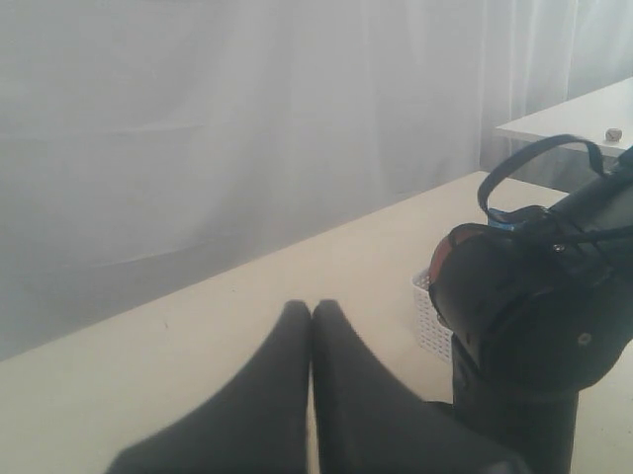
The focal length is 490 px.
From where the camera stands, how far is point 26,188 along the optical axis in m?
0.846

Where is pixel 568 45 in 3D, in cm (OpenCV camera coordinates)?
(84.3, -56.4, 163.6)

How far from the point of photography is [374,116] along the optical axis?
1.196 meters

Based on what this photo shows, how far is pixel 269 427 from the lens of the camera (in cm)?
6.3

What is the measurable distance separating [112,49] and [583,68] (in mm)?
1616

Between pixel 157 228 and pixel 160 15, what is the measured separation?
0.411m

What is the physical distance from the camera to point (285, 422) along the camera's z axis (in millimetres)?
64

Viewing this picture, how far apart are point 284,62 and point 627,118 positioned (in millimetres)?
1089

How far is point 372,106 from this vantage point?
1.181 meters

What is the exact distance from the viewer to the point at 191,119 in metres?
0.962

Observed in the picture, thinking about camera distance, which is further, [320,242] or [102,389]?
[320,242]

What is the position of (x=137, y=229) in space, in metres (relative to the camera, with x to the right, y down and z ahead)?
(-0.358, 0.029, 0.990)

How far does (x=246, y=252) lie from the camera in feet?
3.770

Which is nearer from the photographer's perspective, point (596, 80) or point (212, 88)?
point (212, 88)

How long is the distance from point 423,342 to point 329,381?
1.689ft

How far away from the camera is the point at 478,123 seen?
1.451 m

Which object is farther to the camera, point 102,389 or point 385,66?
point 385,66
